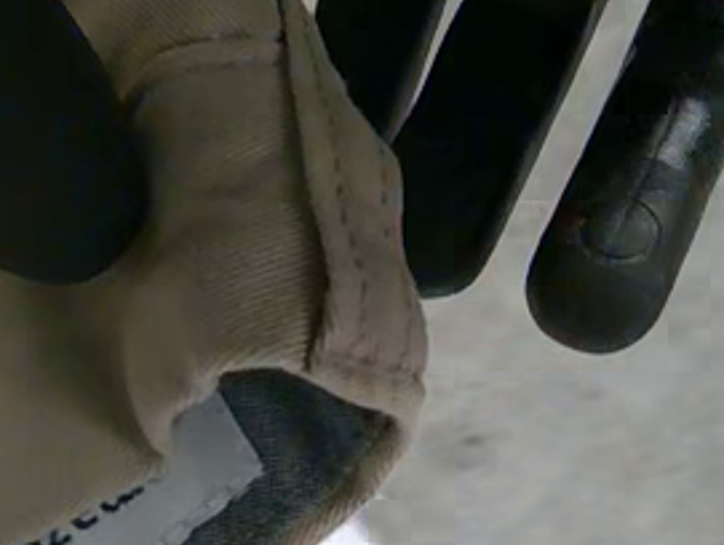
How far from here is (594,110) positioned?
54.9 cm

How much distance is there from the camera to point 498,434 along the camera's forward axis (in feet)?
1.832

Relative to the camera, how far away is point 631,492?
0.540m

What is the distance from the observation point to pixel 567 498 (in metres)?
0.548

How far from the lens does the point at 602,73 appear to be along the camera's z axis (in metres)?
0.550

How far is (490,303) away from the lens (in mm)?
561

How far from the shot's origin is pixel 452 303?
1.857 ft

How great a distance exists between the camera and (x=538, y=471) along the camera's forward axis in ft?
1.813
